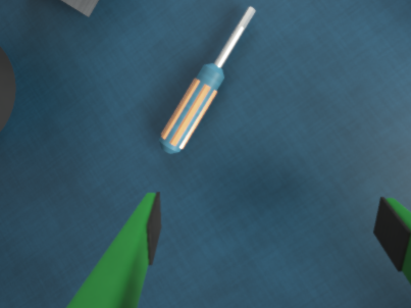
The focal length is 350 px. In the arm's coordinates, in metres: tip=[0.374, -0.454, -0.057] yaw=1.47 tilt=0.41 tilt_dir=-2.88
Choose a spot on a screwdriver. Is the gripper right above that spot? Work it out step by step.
Screwdriver: at (200, 95)
Going straight down, the gripper lands at: (268, 194)
Offset right in the picture ≈ -0.031 m
Offset up in the picture ≈ 0.045 m
Picture right, in the arm's axes = (cos(yaw), sin(yaw)) = (cos(1.47), sin(1.47)) = (0.101, 0.995)
Picture up, in the arm's axes = (-sin(yaw), cos(yaw)) = (-0.995, 0.101)
Move = offset right × picture right + offset up × picture up = -0.031 × (0.101, 0.995) + 0.045 × (-0.995, 0.101) = (-0.048, -0.026) m
Target = tip + move = (0.374, -0.454) + (-0.048, -0.026) = (0.326, -0.480) m
Distance to move = √((-0.048)² + (-0.026)²) = 0.055 m
Lined up (within 0.02 m)? 0.055 ≥ 0.02, so no
